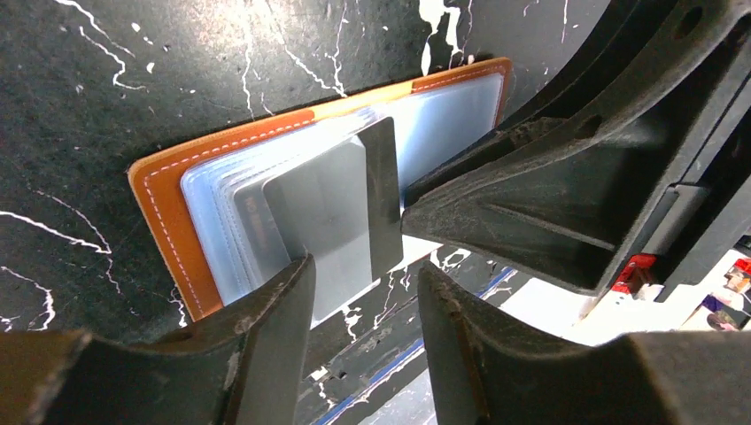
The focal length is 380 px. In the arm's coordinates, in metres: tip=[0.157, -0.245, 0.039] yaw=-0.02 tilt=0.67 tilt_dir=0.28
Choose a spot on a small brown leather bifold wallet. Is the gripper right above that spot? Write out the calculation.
Small brown leather bifold wallet: at (277, 189)
Spot straight below the gripper: (341, 241)
Gap right in the picture ≈ -0.023 m
Gap up in the picture ≈ 0.035 m
Picture right, in the arm's axes = (cos(yaw), sin(yaw)) = (cos(-0.02), sin(-0.02)) = (1.000, -0.020)
Picture up, in the arm's axes = (-sin(yaw), cos(yaw)) = (0.020, 1.000)
Move = gap right × picture right + gap up × picture up = -0.023 × (1.000, -0.020) + 0.035 × (0.020, 1.000) = (-0.022, 0.035) m
New position = tip + move = (0.157, -0.245) + (-0.022, 0.035) = (0.135, -0.210) m
Distance to move = √((-0.022)² + 0.035²) = 0.041 m
Lined up (within 0.02 m)? 0.041 ≥ 0.02, so no
